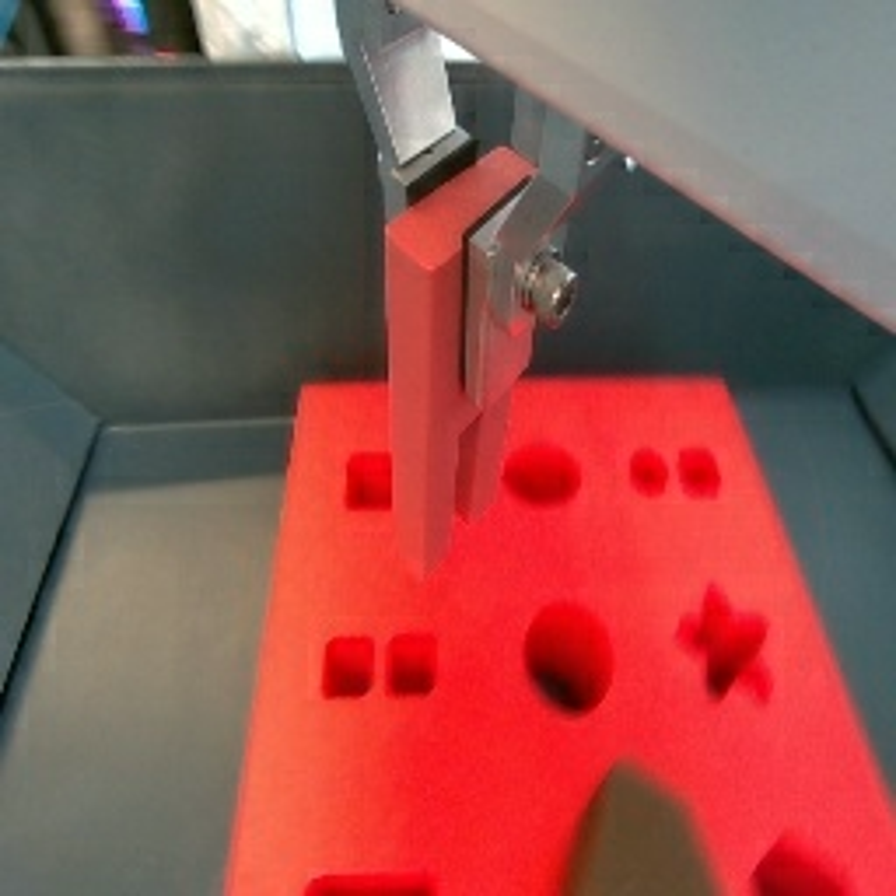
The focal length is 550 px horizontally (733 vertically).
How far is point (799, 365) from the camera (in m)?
0.36
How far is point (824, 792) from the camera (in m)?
0.20
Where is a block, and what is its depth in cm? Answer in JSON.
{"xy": [631, 589], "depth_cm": 23.4}
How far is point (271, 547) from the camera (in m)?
0.30
